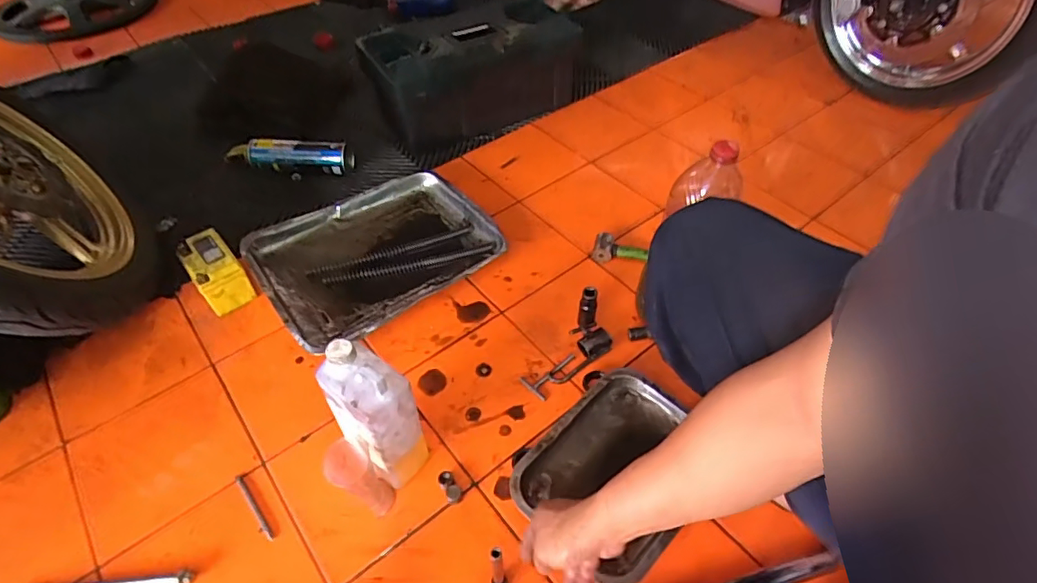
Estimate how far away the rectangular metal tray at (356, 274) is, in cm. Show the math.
Edges: (272, 306), (468, 199)
Actual size ≈ 38.7 cm
Size in the image = √((468 − 272)² + (306 − 199)²) = 223 px
Focal length ≈ 530 px
Depth = focal length × actual size / size in the image = 530 × 38.7 / 223 = 92.0 cm
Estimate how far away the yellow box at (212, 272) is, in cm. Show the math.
Edges: (192, 235), (240, 308)
Actual size ≈ 14.3 cm
Size in the image = √((240 − 192)² + (308 − 235)²) = 87 px
Depth = focal length × actual size / size in the image = 530 × 14.3 / 87 = 87.1 cm
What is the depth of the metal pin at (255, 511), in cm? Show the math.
Edges: (238, 476), (271, 540)
Actual size ≈ 9.0 cm
Size in the image = √((271 − 238)² + (540 − 476)²) = 72 px
Depth = focal length × actual size / size in the image = 530 × 9.0 / 72 = 66.2 cm
